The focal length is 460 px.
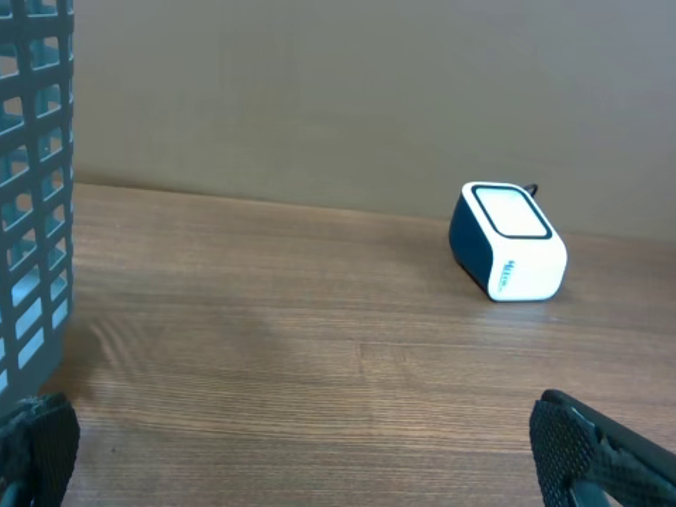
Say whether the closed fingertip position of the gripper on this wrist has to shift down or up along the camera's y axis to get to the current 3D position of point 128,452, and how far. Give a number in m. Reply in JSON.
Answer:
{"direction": "down", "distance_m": 0.084}

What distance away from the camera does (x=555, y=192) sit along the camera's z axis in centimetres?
65.6

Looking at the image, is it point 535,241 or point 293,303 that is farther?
point 535,241

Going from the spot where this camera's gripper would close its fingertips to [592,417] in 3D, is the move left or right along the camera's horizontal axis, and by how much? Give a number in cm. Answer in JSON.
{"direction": "right", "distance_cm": 5.1}

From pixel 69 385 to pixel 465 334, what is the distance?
1.047ft

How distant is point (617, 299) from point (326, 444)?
0.398 meters

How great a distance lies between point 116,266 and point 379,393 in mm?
274

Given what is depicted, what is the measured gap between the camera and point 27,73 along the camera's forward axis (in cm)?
19.7

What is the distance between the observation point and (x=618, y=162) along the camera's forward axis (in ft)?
2.109

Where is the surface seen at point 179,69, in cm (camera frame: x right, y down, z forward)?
(-18.6, -21.6, 52.3)

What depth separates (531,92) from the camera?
580 millimetres

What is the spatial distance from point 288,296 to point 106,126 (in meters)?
0.332

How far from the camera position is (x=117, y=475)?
0.247 metres

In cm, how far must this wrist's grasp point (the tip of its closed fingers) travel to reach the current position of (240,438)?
21.2

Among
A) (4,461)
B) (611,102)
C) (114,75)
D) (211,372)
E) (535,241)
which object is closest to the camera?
(4,461)

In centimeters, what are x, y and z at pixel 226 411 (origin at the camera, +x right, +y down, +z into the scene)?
(-7.5, 10.5, 29.9)

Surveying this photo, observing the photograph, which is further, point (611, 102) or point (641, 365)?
point (611, 102)

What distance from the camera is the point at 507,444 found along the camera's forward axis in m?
0.314

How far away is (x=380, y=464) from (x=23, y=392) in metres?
0.221

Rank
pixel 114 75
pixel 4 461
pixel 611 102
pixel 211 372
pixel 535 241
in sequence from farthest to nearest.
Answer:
pixel 611 102 → pixel 114 75 → pixel 535 241 → pixel 211 372 → pixel 4 461

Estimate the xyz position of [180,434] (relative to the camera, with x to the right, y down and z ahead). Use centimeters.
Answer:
(-9.8, 11.3, 27.8)

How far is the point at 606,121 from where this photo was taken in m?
0.610

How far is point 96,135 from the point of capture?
550mm

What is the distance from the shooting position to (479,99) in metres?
0.578

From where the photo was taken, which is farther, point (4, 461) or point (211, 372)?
point (211, 372)

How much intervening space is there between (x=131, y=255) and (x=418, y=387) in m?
0.302

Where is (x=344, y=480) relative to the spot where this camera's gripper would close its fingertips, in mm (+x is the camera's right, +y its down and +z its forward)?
(11, 101, 175)
